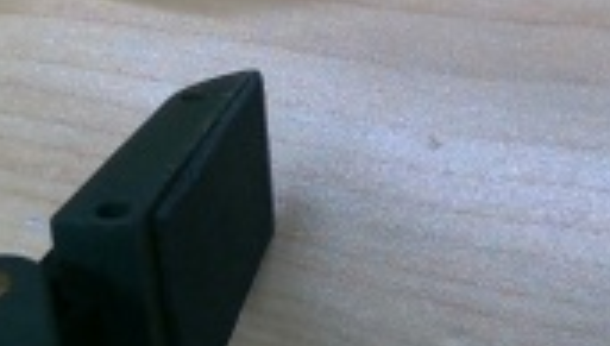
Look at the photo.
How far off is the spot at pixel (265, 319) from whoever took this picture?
about 104mm
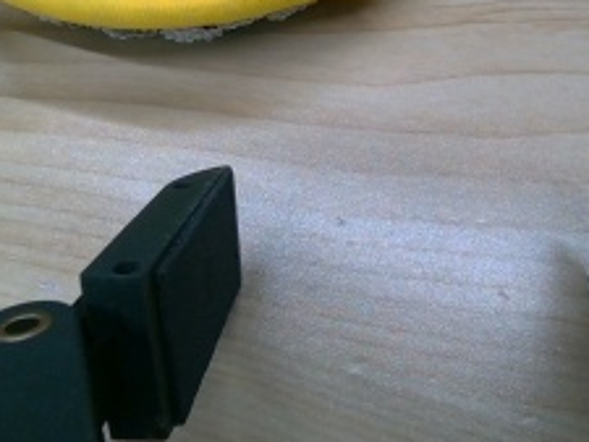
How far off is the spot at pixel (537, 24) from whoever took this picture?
about 127mm
